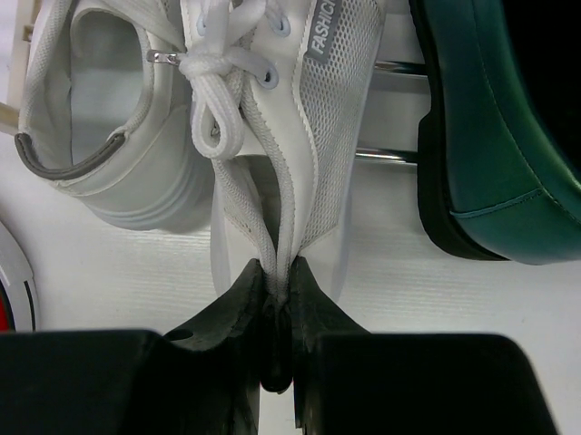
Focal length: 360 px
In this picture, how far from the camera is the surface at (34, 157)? around 13.8 cm
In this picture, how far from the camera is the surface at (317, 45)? around 12.1 cm
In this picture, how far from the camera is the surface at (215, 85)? around 9.4 cm
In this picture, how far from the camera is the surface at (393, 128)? around 24.9 cm
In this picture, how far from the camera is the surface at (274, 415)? around 11.3 cm
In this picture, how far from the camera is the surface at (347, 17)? around 12.9 cm
